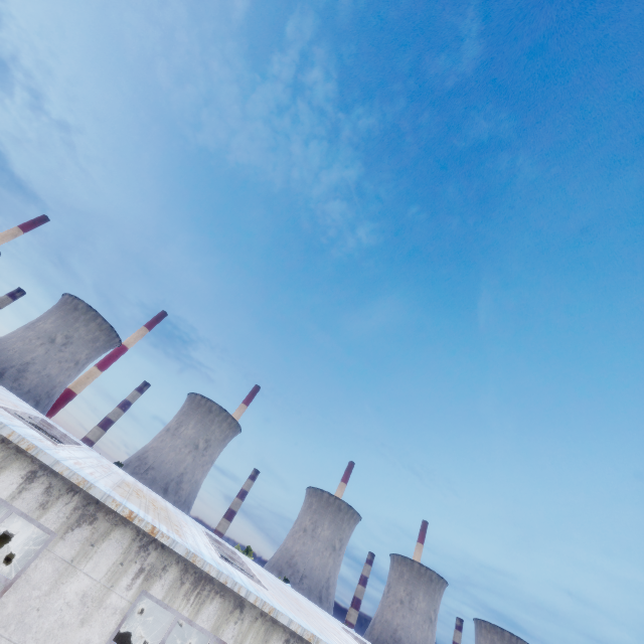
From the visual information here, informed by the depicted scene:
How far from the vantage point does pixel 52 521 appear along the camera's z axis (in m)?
7.61

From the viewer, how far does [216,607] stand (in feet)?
27.7

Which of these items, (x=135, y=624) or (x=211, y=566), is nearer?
(x=211, y=566)

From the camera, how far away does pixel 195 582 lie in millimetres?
8438

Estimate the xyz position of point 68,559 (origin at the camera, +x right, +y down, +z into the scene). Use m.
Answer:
(-5.88, 5.53, 7.48)

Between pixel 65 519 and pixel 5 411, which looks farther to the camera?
pixel 5 411

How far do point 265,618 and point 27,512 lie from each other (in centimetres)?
659

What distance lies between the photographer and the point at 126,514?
800 cm

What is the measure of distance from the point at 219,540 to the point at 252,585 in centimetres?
614

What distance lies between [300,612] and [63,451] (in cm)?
928

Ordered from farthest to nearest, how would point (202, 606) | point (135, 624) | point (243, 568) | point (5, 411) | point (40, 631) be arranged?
point (135, 624) → point (243, 568) → point (5, 411) → point (202, 606) → point (40, 631)

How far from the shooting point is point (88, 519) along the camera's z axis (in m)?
7.92

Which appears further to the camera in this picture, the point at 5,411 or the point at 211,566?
the point at 5,411

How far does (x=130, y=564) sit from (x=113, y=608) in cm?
84

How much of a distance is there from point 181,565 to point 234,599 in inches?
69.1

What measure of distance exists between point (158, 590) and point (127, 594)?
68 centimetres

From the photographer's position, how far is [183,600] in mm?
8180

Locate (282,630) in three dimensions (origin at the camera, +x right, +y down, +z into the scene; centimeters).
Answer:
(-110, 855, 893)

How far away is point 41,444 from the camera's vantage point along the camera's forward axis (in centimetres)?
828

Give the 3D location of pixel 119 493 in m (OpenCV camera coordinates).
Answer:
(-5.72, 4.84, 9.08)

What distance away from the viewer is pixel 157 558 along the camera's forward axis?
8.25 meters

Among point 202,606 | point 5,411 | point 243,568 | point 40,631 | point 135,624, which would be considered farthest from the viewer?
point 135,624

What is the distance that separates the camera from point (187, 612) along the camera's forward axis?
8125 millimetres
